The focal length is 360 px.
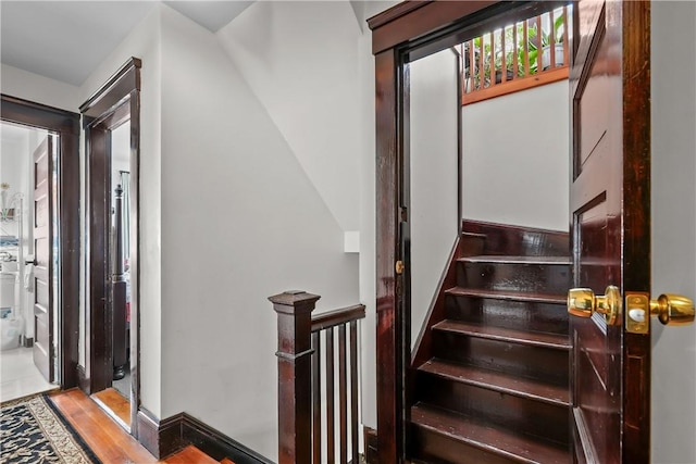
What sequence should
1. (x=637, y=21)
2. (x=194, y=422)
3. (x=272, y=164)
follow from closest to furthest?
(x=637, y=21)
(x=194, y=422)
(x=272, y=164)

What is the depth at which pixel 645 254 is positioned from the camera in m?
0.51

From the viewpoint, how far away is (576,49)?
1.19 meters

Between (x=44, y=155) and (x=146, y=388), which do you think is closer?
(x=146, y=388)

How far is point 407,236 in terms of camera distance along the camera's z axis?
1.58m

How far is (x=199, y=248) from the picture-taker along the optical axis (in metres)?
2.06

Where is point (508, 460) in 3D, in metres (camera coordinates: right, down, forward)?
(0.66, 0.94, 1.46)

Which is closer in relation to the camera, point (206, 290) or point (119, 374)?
point (206, 290)

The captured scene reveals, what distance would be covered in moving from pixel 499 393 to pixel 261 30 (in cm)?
222

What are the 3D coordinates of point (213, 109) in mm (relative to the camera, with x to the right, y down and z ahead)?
(-809, -740, 2141)

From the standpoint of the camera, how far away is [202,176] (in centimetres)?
208

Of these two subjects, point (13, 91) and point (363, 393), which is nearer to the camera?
point (363, 393)

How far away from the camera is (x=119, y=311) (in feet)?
10.2

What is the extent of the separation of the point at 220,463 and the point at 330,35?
225cm

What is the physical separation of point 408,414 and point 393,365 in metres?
0.27

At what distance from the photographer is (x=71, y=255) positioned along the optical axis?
9.08 feet

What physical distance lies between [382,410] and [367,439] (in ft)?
0.68

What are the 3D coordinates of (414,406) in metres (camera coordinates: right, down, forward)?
(0.34, 0.88, 1.79)

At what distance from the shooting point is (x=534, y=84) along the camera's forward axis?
9.66ft

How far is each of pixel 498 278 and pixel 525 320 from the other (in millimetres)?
343

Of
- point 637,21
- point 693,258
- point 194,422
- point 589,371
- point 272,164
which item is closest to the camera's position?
point 637,21

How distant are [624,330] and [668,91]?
0.55 m

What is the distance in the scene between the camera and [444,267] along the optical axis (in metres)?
2.28
